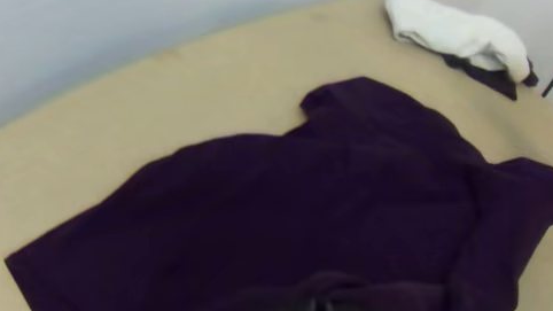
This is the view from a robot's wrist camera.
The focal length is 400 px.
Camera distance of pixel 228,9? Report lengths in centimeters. 69.2 centimeters.
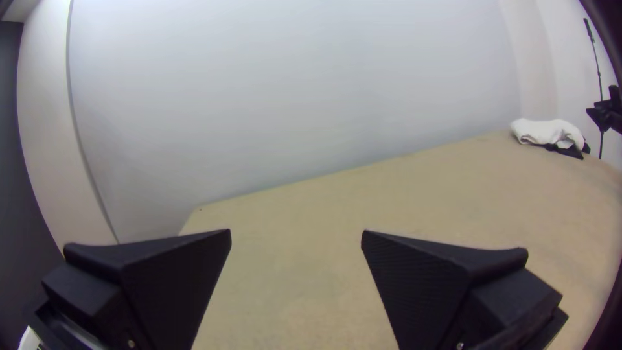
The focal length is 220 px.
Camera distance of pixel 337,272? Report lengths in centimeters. 23.5 centimeters.
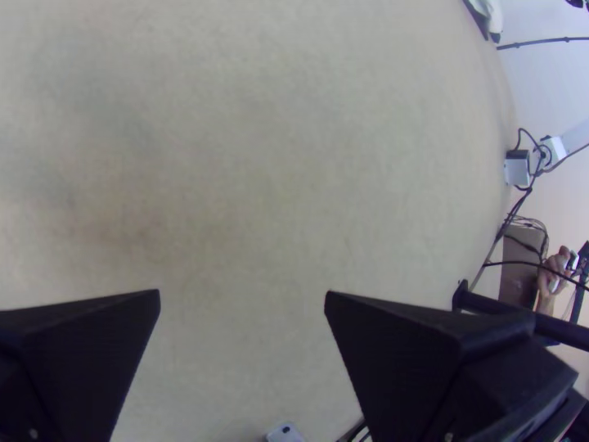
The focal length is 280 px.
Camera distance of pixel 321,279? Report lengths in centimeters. 20.7 centimeters.
